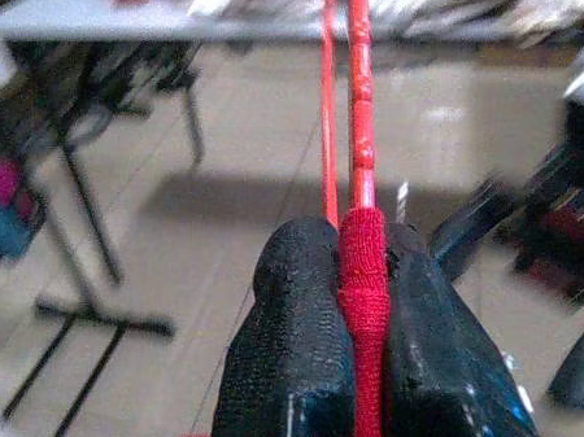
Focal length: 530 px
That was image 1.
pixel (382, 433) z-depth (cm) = 6.3
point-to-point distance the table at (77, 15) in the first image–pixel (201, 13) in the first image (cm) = 25.1
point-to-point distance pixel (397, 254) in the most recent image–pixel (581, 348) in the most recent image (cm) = 13.5
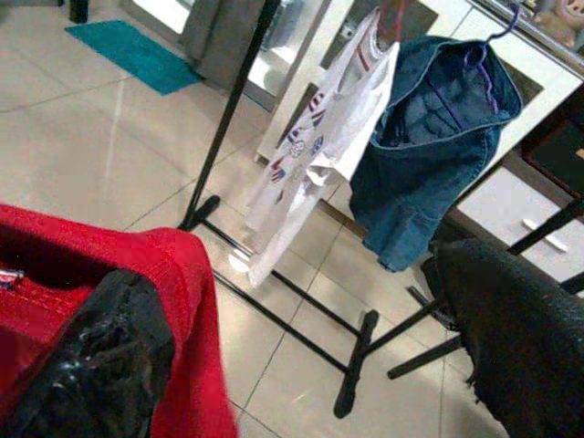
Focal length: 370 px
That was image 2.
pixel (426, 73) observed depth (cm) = 69.3
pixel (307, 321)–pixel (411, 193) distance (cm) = 58.5
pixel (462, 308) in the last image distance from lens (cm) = 8.6
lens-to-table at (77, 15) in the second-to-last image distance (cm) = 91.7
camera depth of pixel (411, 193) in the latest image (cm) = 68.6
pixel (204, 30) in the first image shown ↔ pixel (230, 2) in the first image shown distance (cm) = 6.0
